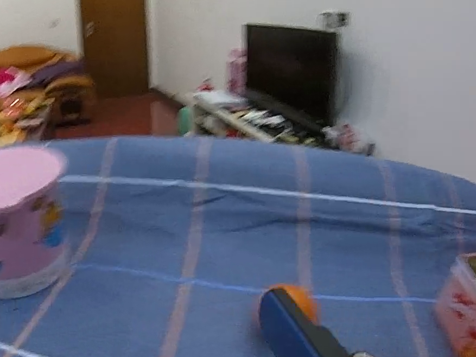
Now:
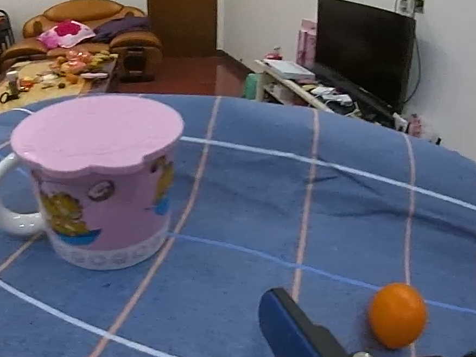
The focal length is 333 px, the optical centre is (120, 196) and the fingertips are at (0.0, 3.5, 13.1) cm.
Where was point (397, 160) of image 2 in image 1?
[288, 172]
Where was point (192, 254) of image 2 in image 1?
[88, 279]
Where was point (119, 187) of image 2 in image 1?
[8, 225]
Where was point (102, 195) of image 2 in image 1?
out of view
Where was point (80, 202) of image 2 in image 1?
out of view
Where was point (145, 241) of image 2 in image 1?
[42, 270]
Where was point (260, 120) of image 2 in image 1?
[154, 154]
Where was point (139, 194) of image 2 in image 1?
[26, 230]
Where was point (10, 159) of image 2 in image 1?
out of view
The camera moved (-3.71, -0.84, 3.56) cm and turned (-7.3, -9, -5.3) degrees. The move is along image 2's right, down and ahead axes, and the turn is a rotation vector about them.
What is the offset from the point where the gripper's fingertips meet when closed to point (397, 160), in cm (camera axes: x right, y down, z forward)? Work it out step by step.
In image 1: (288, 172)
Lens distortion: too large to triangulate
Estimated depth ≈ 19.7 cm
Right of the camera ≈ 22.1 cm
Down from the camera ≈ -2.9 cm
Offset = (right, down, depth) − fingertips = (22.1, -2.9, 19.7) − (0.0, 3.5, 13.1) = (22.1, -6.4, 6.6) cm
Between the fingers? no
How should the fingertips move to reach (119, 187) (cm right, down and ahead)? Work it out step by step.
In image 1: (8, 225)
Lens distortion: too large to triangulate
Estimated depth ≈ 16.9 cm
Right of the camera = (x − centre x) × depth ÷ focal length = (119 − 120) × 16.9 ÷ 333 = -0.1 cm
Down from the camera = (y − centre y) × depth ÷ focal length = (187 − 196) × 16.9 ÷ 333 = -0.5 cm
Offset = (right, down, depth) − fingertips = (-0.1, -0.5, 16.9) − (0.0, 3.5, 13.1) = (-0.1, -4.0, 3.8) cm
Between the fingers? no
